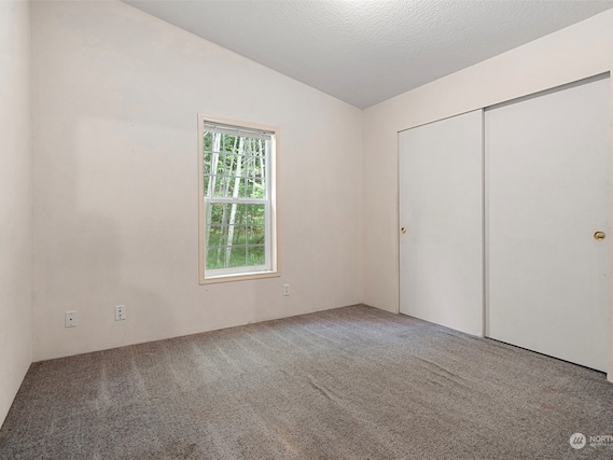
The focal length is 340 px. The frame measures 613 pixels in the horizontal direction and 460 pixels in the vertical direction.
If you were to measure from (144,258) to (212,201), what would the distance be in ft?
2.77

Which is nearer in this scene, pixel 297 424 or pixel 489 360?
pixel 297 424

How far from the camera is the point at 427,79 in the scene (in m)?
3.42

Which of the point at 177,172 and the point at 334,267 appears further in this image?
the point at 334,267

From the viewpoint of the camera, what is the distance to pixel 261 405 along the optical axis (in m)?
2.00

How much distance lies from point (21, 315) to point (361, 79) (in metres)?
3.56

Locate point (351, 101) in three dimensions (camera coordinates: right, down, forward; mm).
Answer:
(558, -1583, 4198)

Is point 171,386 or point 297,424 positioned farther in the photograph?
point 171,386

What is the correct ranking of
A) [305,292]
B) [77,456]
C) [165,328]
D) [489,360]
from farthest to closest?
[305,292]
[165,328]
[489,360]
[77,456]

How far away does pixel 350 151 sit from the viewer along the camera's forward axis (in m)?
4.32

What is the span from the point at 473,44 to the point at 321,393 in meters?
2.89

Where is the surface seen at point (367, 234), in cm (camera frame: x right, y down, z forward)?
(78, 5, 435)

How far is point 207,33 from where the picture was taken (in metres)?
3.21

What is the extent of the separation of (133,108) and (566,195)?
356cm

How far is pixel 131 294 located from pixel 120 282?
0.14m

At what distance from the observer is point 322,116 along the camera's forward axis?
4.08m

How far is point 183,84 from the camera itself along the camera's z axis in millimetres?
3191

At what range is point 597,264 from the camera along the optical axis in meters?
2.37

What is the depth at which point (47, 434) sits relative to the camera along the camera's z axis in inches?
67.8

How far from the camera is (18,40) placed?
86.1 inches

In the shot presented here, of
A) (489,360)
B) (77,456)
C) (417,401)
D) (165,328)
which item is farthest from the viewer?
(165,328)

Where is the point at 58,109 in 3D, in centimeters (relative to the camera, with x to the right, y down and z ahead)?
(-195, -95, 267)

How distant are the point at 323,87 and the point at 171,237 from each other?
7.81ft
